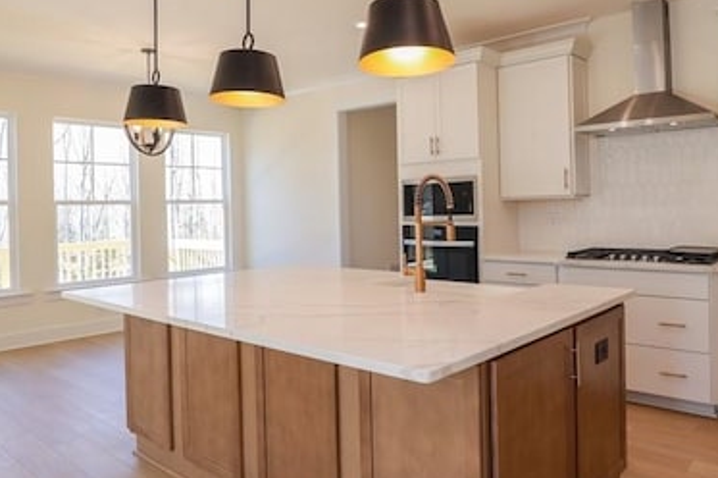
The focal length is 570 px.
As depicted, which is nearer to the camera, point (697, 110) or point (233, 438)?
point (233, 438)

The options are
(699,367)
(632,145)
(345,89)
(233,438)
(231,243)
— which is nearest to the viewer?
(233,438)

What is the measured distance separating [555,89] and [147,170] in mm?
4445

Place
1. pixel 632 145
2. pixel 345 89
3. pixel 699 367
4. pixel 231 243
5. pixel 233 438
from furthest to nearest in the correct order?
1. pixel 231 243
2. pixel 345 89
3. pixel 632 145
4. pixel 699 367
5. pixel 233 438

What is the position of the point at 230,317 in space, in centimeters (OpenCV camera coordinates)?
(-45, 27, 207)

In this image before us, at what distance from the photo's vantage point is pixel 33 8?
152 inches

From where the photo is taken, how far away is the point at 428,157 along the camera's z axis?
4485 millimetres

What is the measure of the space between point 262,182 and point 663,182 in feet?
15.0

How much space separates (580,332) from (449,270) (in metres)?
2.31

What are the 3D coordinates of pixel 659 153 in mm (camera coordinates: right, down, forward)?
(2120, -607, 3891)

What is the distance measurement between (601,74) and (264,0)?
246 cm

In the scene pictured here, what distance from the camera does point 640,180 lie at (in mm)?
3987

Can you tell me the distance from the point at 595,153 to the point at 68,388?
4.24 meters

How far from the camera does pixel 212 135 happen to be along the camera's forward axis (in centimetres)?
703

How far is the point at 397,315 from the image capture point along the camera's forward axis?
6.68 ft

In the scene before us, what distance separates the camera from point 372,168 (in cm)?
674

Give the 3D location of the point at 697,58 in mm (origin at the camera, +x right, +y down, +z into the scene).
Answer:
(2275, -1210, 3650)

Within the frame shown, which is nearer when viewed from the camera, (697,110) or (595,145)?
(697,110)

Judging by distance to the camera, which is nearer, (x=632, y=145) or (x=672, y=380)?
(x=672, y=380)

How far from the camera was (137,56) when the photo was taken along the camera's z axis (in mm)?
5114

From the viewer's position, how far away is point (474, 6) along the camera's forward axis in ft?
12.4

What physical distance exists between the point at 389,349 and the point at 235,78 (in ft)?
5.07

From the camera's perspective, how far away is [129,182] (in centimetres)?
638
